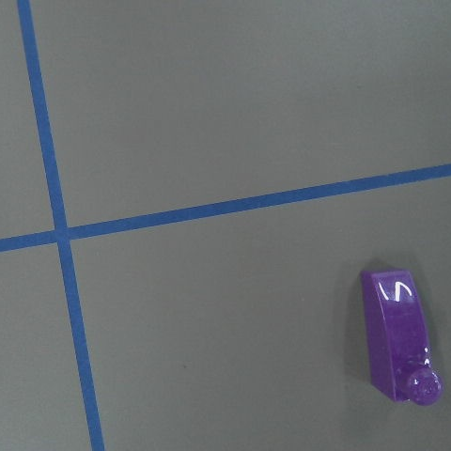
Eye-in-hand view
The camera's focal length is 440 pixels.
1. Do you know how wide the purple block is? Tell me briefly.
Roughly 4.4 cm.
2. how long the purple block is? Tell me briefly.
Approximately 9.3 cm.
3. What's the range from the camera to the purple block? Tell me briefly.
Close to 31.4 cm.
